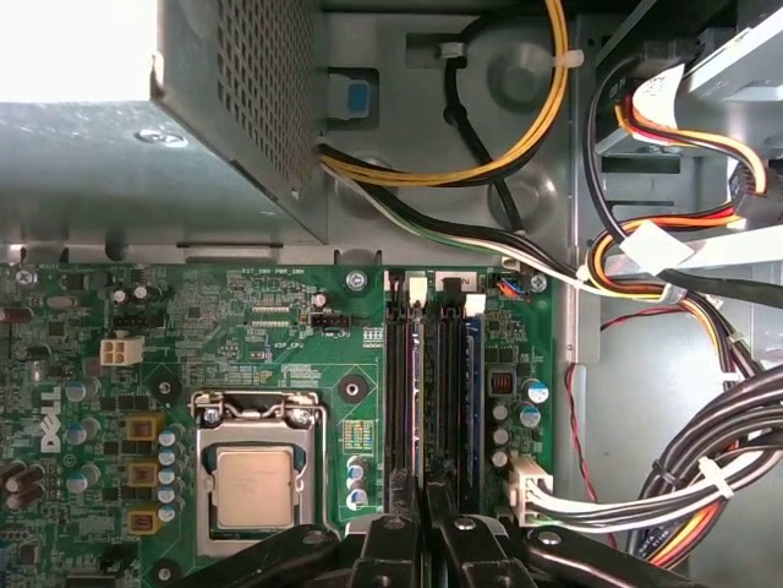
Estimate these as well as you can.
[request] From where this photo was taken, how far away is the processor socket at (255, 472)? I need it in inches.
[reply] The processor socket at (255, 472) appears at a camera distance of 7.4 inches.
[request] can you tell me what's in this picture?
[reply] the inside of an open desktop computer, with a green dell motherboard, a metal power supply box, bundles of cables and a black gripper reaching in from the bottom.
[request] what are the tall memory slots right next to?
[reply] the processor socket
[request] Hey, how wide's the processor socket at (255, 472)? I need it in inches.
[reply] The width across the processor socket at (255, 472) works out to 1.2 inches.
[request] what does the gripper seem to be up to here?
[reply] it seems to be working on the memory sticks in an open computer.
